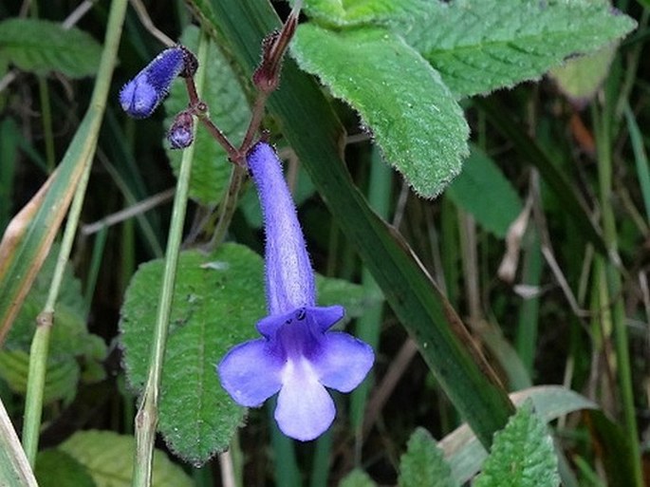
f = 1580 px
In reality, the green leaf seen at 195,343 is 2.1 cm wide.
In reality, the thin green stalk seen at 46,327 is 0.2 cm wide.
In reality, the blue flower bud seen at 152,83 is 0.5 cm wide.
